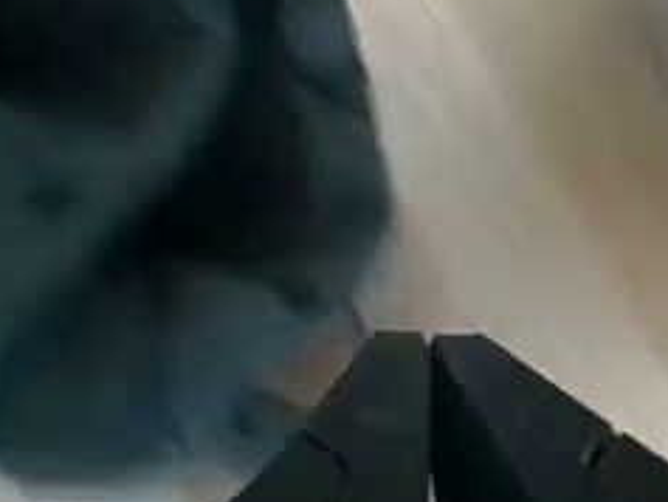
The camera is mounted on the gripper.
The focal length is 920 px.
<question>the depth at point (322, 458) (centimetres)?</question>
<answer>7.2 centimetres, roughly.</answer>
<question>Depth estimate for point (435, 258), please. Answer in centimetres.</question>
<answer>Close to 28.9 centimetres.</answer>
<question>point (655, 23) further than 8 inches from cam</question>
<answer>Yep</answer>
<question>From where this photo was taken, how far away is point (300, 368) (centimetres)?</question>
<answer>Roughly 16.4 centimetres.</answer>
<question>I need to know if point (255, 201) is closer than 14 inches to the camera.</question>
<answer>Yep</answer>
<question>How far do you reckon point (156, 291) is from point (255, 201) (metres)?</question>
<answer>I'd say 0.028 metres.</answer>
